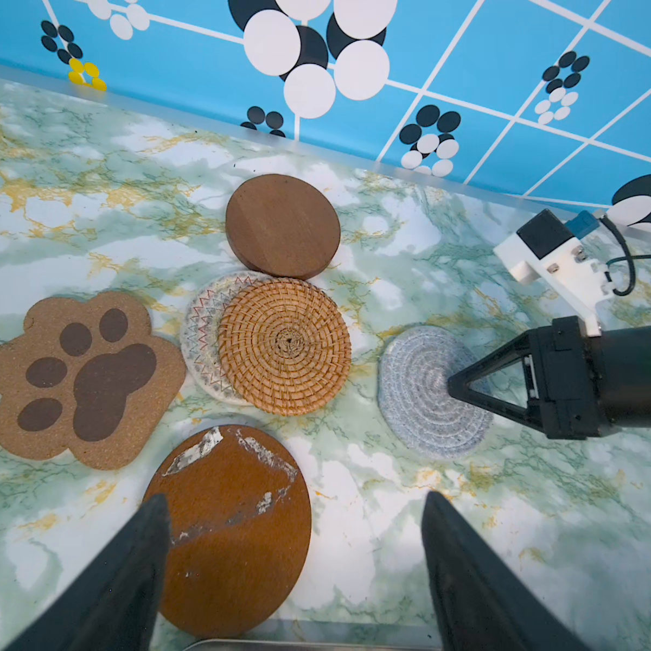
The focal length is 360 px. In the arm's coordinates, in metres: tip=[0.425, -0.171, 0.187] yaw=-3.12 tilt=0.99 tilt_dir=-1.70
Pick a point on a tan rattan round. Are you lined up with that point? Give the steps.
Tan rattan round: at (283, 346)
Spot straight below the gripper: (231, 516)
Offset right in the image ≈ 0.031 m
Offset up in the image ≈ 0.110 m
Image right, in the arm's axes = (cos(yaw), sin(yaw)) = (cos(-3.12), sin(-3.12)) = (-1.000, -0.022)
Image up, in the arm's axes = (-sin(yaw), cos(yaw)) = (0.022, -1.000)
Move = offset right × image right + offset up × image up = 0.031 × (-1.000, -0.022) + 0.110 × (0.022, -1.000) = (-0.029, -0.111) m
Goal = tip + move = (0.425, -0.171) + (-0.029, -0.111) = (0.396, -0.282) m
Length of the move = √((-0.029)² + (-0.111)²) = 0.115 m
Lined up (within 0.02 m)? 0.115 ≥ 0.02, so no
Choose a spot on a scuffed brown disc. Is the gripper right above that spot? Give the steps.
Scuffed brown disc: at (235, 536)
Spot straight below the gripper: (231, 516)
Offset right in the image ≈ 0.003 m
Offset up in the image ≈ -0.011 m
Image right, in the arm's axes = (cos(yaw), sin(yaw)) = (cos(-3.12), sin(-3.12)) = (-1.000, -0.022)
Image up, in the arm's axes = (-sin(yaw), cos(yaw)) = (0.022, -1.000)
Move = offset right × image right + offset up × image up = 0.003 × (-1.000, -0.022) + (-0.011) × (0.022, -1.000) = (-0.003, 0.011) m
Goal = tip + move = (0.425, -0.171) + (-0.003, 0.011) = (0.422, -0.160) m
Length of the move = √((-0.003)² + 0.011²) = 0.011 m
Lined up (within 0.02 m)? 0.011 < 0.02, so yes
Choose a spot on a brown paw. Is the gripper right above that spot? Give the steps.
Brown paw: at (83, 380)
Spot straight below the gripper: (231, 516)
Offset right in the image ≈ -0.108 m
Offset up in the image ≈ 0.077 m
Image right, in the arm's axes = (cos(yaw), sin(yaw)) = (cos(-3.12), sin(-3.12)) = (-1.000, -0.022)
Image up, in the arm's axes = (-sin(yaw), cos(yaw)) = (0.022, -1.000)
Move = offset right × image right + offset up × image up = -0.108 × (-1.000, -0.022) + 0.077 × (0.022, -1.000) = (0.110, -0.075) m
Goal = tip + move = (0.425, -0.171) + (0.110, -0.075) = (0.535, -0.246) m
Length of the move = √(0.110² + (-0.075)²) = 0.133 m
Lined up (within 0.02 m)? 0.133 ≥ 0.02, so no
